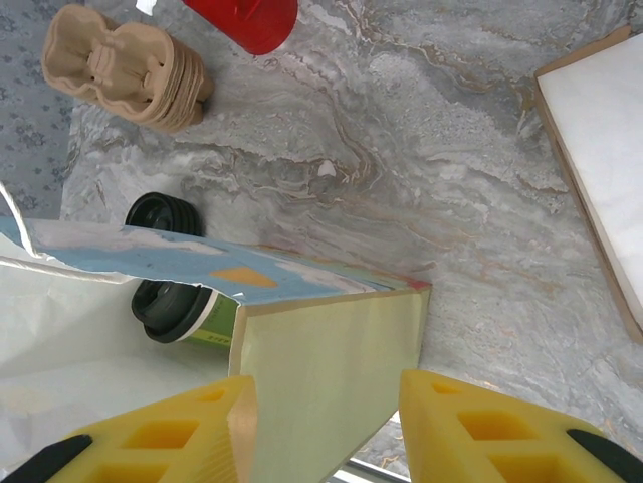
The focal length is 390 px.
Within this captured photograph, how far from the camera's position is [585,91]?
279 millimetres

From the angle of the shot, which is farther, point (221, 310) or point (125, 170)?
point (125, 170)

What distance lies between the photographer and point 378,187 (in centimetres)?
39.7

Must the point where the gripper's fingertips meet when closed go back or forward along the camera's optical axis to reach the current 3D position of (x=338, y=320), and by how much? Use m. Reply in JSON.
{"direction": "forward", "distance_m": 0.080}

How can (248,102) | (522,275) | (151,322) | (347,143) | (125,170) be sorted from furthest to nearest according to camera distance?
(125,170)
(248,102)
(347,143)
(522,275)
(151,322)

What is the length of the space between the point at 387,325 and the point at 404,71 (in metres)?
0.274

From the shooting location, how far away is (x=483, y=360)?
338 mm

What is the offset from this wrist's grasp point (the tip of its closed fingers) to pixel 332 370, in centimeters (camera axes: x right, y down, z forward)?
(0.3, 2.1, 7.8)

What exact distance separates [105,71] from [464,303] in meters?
0.474

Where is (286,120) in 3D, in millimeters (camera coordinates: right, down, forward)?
(-42, -142, 457)

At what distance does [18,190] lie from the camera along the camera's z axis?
67.8cm

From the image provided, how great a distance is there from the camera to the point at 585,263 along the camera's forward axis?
307mm

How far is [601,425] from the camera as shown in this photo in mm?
295

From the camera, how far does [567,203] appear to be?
0.316 metres

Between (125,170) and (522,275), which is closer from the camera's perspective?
(522,275)

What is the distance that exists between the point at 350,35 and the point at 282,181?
0.175 m

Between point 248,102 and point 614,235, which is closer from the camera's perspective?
point 614,235

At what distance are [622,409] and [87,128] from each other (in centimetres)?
78.6

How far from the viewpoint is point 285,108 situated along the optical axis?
1.508 ft

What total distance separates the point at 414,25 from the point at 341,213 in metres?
0.202

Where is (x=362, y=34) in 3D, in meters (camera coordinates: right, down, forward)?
(0.042, -0.222, 0.419)

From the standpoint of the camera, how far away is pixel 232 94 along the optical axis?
0.502m

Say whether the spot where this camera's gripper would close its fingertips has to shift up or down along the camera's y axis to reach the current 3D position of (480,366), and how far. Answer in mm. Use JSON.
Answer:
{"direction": "down", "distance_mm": 73}

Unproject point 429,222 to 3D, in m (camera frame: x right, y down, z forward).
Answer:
(0.100, -0.018, 0.369)

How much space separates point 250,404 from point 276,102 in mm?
431

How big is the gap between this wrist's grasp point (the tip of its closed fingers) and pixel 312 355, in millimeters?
64

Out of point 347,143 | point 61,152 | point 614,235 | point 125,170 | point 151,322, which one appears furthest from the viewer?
point 61,152
